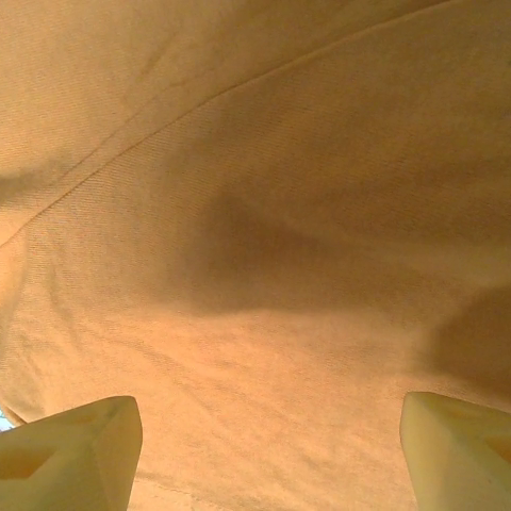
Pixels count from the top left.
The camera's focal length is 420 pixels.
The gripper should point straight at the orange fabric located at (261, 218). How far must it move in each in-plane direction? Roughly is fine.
left: 2 millimeters / up: 37 millimeters
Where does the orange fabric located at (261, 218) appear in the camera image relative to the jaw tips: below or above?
above
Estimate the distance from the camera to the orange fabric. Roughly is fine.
102 millimeters
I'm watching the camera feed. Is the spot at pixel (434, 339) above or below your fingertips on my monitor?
above
